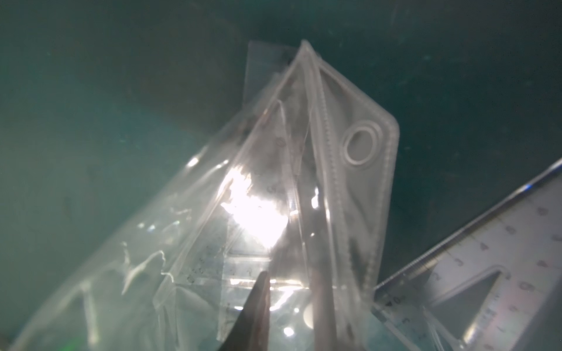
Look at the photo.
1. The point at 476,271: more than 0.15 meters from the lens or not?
No
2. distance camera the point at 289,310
Looks like 10.4 centimeters.
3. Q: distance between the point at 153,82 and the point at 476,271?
My estimate is 16.6 centimeters.
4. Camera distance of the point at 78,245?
Roughly 15.6 centimeters.
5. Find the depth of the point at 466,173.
I'd say 7.2 centimeters.
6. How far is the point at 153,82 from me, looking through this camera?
10.1 centimeters or so.
